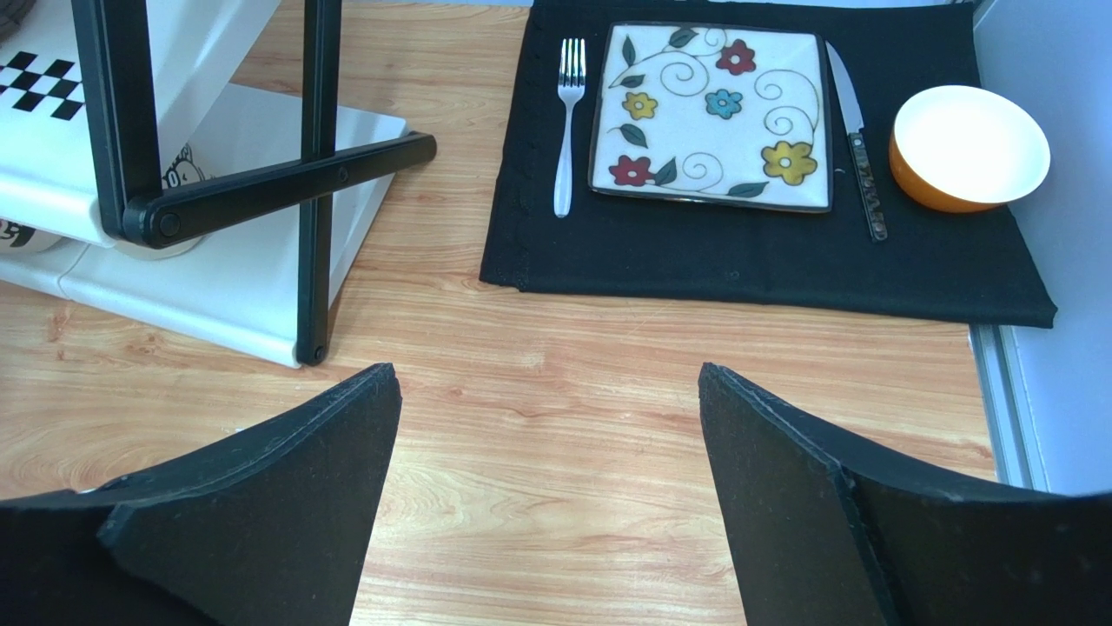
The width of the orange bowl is 12.1 cm.
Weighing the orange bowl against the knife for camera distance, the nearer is the orange bowl.
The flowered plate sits 53.1 cm from the camera.
